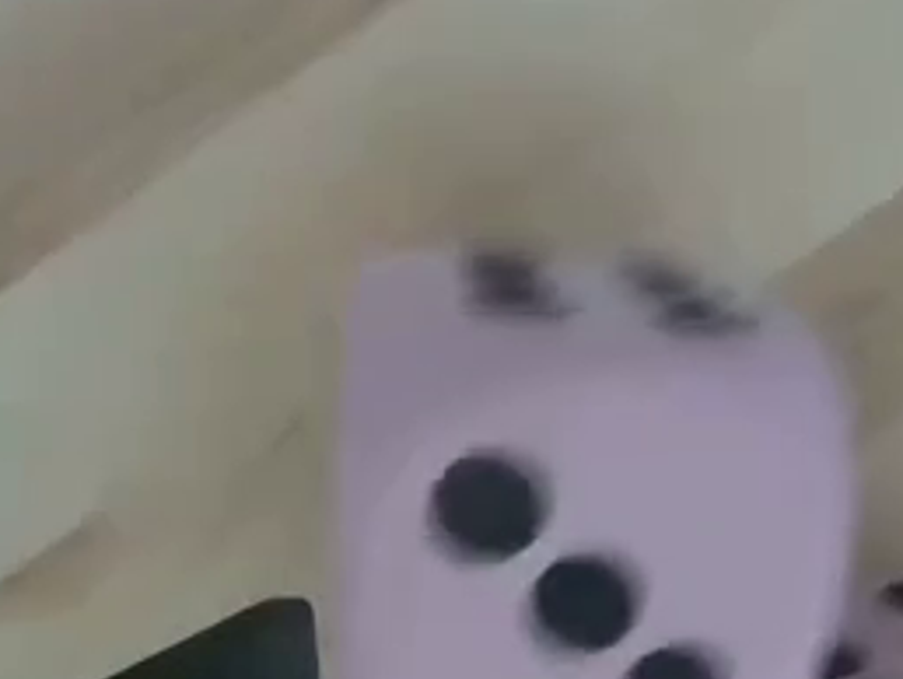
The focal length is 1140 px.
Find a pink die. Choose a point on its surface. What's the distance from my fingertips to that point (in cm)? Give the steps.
Where the fingertips would meet: at (724, 646), depth ~ 11.0 cm
Pink die: at (593, 414), depth ~ 15.9 cm
Forward = object depth - fingertip depth = 15.9 - 11.0 = 4.9 cm
Right of the fingertips ~ -1.4 cm
Down from the fingertips ~ -2.4 cm
Total distance = sqrt(forward**2 + right**2 + down**2) = sqrt(4.9**2 + (-1.4)**2 + (-2.4)**2) = 5.6 cm
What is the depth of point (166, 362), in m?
0.220
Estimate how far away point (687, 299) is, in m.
0.186
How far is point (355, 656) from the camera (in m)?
0.164
